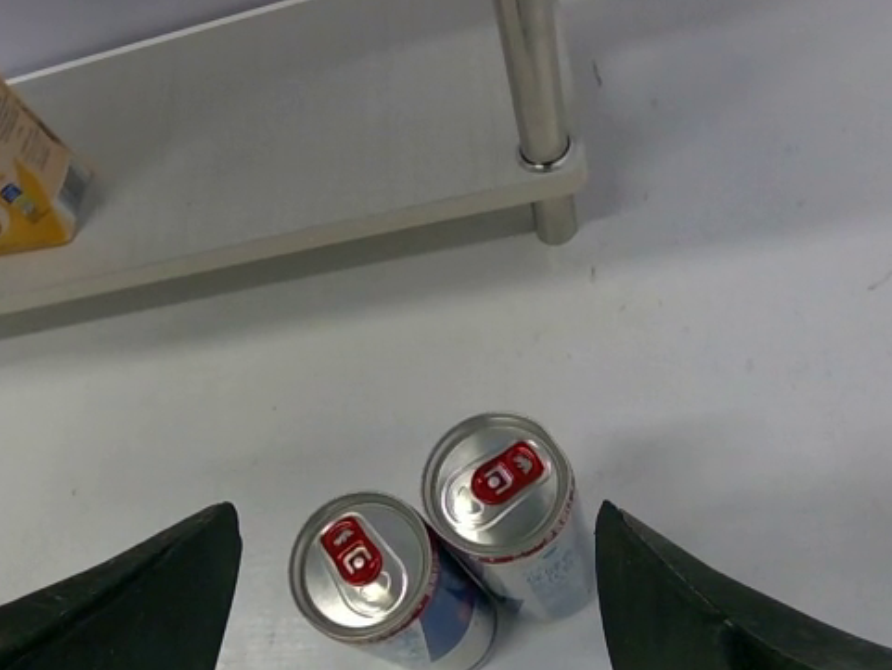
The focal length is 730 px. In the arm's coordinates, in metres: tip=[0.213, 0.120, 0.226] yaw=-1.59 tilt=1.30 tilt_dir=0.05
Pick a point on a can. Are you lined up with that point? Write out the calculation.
Can: pixel (377, 583)
Going straight down, the gripper lands at: (556, 657)
Gap right in the image ≈ -0.042 m
Gap up in the image ≈ 0.009 m
Image right, in the arm's axes = (cos(yaw), sin(yaw)) = (cos(-1.59), sin(-1.59)) = (-0.019, -1.000)
Image up, in the arm's axes = (-sin(yaw), cos(yaw)) = (1.000, -0.019)
Move = gap right × image right + gap up × image up = -0.042 × (-0.019, -1.000) + 0.009 × (1.000, -0.019) = (0.010, 0.042) m
New position = tip + move = (0.213, 0.120) + (0.010, 0.042) = (0.223, 0.162) m
Length of the move = √(0.010² + 0.042²) = 0.043 m
Lined up (within 0.02 m)? 0.043 ≥ 0.02, so no
